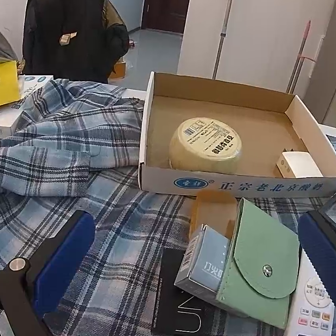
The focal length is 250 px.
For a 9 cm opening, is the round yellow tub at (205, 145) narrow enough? Yes
